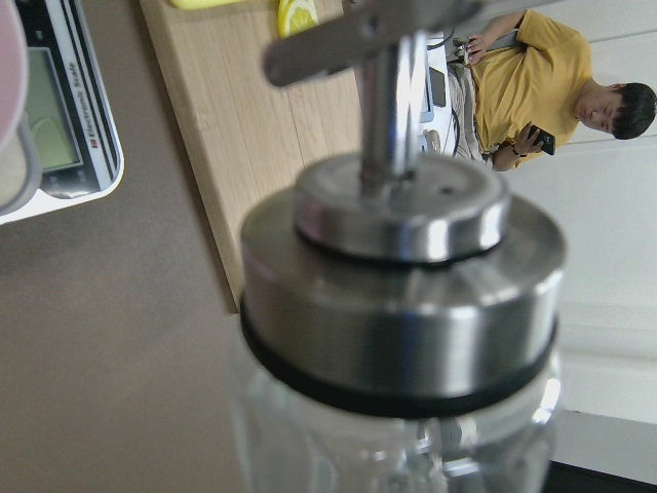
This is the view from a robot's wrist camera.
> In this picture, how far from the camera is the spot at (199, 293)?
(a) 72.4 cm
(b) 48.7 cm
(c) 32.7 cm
c
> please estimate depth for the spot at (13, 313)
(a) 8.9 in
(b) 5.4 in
a
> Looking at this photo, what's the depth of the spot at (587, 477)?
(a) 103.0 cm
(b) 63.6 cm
b
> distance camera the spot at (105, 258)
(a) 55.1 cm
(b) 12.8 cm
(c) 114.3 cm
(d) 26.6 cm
d
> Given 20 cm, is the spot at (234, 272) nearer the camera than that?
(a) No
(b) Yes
a
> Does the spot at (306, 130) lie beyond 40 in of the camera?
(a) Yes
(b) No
b
